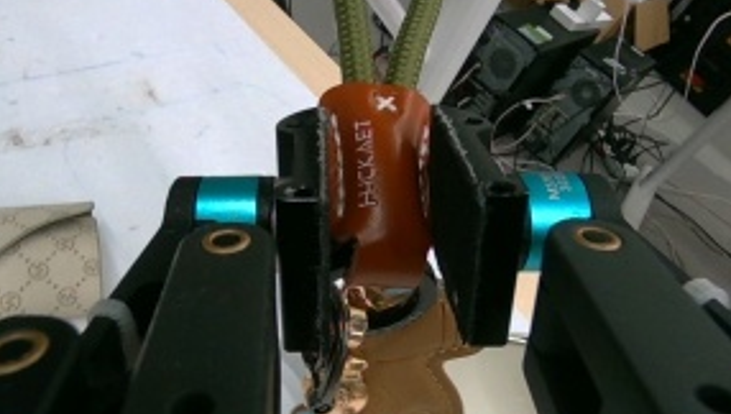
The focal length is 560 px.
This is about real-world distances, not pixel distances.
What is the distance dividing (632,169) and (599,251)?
6.293 ft

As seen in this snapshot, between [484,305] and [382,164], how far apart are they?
0.110ft

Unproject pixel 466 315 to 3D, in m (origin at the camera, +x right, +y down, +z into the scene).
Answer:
(0.016, 0.018, 0.092)

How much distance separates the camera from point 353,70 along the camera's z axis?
0.123 metres

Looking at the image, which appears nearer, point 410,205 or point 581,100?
point 410,205

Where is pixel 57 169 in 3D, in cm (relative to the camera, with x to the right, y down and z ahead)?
(-18.8, -2.3, 32.7)

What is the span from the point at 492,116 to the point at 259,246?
5.319 feet

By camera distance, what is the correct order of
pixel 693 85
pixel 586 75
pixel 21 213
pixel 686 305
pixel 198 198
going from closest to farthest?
pixel 686 305 → pixel 198 198 → pixel 21 213 → pixel 586 75 → pixel 693 85

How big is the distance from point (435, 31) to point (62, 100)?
0.950ft

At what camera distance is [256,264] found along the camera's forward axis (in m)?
0.070

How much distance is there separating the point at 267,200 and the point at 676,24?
3.140 m

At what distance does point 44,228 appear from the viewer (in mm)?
268

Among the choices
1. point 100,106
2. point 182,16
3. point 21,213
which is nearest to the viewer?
point 21,213

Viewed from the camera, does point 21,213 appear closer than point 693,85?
Yes

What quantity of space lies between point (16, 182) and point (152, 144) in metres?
0.086

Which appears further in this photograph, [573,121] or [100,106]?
[573,121]

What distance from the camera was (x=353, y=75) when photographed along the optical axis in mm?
123

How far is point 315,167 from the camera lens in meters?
0.092

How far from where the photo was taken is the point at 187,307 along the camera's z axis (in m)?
0.062

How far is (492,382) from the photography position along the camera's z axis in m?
0.263

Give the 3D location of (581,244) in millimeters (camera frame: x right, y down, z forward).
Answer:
(28, 5, 75)

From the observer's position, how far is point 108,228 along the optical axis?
314mm

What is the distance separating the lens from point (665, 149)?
6.497 feet
